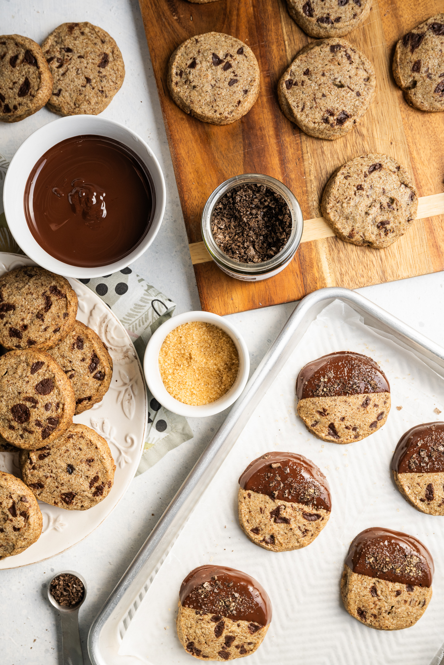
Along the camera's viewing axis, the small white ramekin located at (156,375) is 36 centimeters out.
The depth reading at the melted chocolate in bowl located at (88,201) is 31 centimeters.
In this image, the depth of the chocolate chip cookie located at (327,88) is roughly 36 centimeters.
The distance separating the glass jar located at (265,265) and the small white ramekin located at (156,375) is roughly 10 centimeters.
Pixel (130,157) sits 32 centimeters from the camera.
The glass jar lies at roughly 33 centimeters from the camera.
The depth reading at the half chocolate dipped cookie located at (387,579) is 37 centimeters.
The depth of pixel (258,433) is 38 centimeters.
